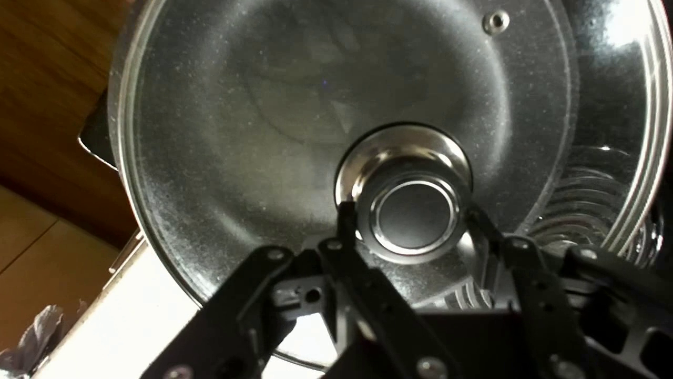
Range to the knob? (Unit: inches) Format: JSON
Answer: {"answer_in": 7}
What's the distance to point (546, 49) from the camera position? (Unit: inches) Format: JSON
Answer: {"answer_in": 8}
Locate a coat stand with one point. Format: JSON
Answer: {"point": null}
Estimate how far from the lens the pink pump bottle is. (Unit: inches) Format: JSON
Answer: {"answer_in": null}
